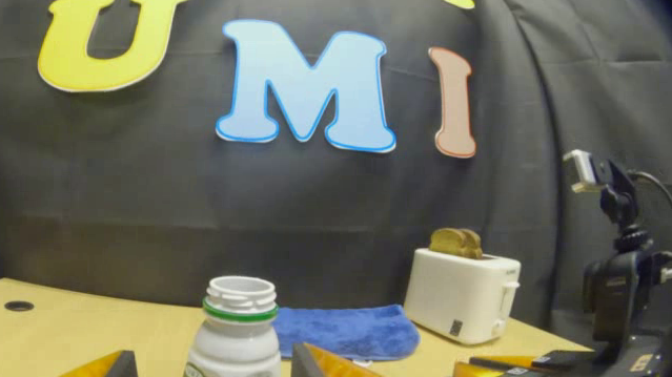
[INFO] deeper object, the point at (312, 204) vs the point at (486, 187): The point at (486, 187).
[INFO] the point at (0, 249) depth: 15.9 inches.
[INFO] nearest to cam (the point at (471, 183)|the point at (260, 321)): The point at (260, 321).
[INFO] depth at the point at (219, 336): 5.5 inches.
